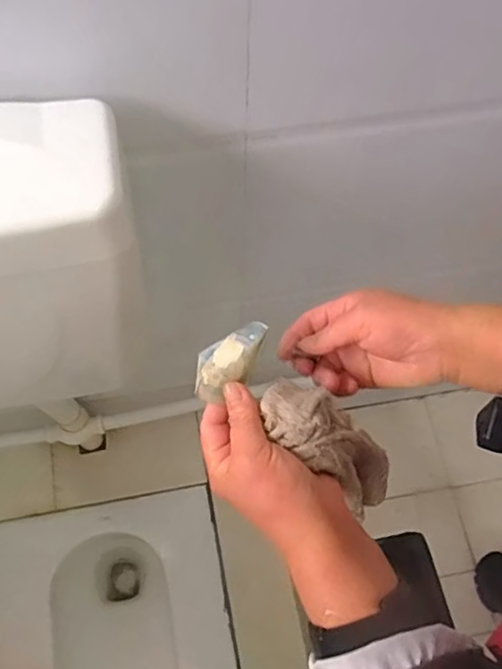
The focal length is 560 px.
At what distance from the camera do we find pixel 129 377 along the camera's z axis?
0.99m

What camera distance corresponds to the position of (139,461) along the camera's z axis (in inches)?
44.98

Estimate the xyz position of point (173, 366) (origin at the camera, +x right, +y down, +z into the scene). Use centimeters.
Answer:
(-13.6, 5.7, 97.7)

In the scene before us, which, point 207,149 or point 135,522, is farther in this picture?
point 135,522

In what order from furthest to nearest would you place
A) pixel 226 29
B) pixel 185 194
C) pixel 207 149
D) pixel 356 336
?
1. pixel 185 194
2. pixel 207 149
3. pixel 226 29
4. pixel 356 336

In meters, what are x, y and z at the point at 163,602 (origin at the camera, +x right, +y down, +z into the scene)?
(-0.182, 0.555, 1.124)

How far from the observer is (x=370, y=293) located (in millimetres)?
405

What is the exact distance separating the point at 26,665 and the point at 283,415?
3.089 ft

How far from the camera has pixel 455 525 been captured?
1.30 meters

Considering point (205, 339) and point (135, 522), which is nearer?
point (205, 339)

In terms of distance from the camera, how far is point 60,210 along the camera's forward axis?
38.9cm

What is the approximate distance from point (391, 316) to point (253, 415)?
11.6 centimetres

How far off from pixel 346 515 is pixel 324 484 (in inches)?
0.88

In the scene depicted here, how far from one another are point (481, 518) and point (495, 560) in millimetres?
106

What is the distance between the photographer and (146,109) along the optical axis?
18.79 inches

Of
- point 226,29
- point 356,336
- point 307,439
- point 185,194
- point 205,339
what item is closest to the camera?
point 307,439

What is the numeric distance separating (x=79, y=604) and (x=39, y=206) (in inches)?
36.84

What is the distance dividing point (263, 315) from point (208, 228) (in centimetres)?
20.6

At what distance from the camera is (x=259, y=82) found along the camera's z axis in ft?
1.56

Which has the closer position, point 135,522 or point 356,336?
point 356,336

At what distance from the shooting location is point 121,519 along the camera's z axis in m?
1.10

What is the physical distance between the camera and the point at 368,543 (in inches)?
13.70

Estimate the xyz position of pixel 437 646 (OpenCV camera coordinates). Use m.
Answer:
(0.105, 0.177, 0.314)
